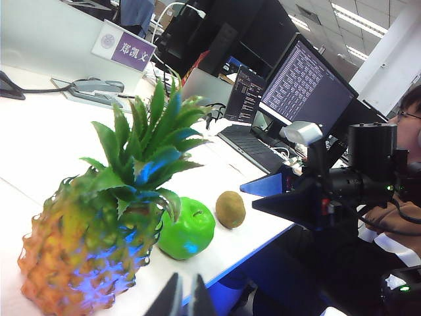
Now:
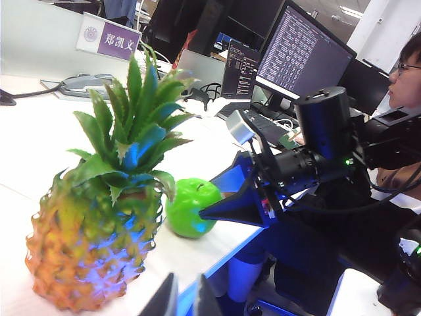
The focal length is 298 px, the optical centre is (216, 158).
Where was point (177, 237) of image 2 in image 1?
[167, 257]
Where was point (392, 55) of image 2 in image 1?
[391, 100]
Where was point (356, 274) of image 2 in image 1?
[336, 313]
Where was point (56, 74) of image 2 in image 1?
[68, 74]
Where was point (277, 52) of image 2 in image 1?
[283, 83]
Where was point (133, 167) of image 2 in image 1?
[142, 183]
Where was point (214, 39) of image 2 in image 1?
[224, 61]
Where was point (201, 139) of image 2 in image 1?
[200, 157]
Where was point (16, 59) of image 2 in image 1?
[31, 55]
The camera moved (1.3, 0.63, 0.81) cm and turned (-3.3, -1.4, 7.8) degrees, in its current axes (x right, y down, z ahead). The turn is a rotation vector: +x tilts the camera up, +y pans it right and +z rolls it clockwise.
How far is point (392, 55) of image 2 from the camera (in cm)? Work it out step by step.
Same point in image 1: (391, 100)
Lens distortion: small
With the camera's turn undone = (391, 100) rotated by (3.3, 1.4, -7.8) degrees = (393, 56)
Parallax in x = 393 - 392 = 1 px, too small to triangulate
Estimated depth ≈ 351.2 cm
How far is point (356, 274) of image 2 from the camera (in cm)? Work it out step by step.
Same point in image 1: (336, 313)
Lens distortion: small
With the camera's turn undone = (336, 313) rotated by (3.3, 1.4, -7.8) degrees = (360, 276)
Parallax in x = 360 - 356 = 4 px, too small to triangulate
Estimated depth ≈ 50.2 cm
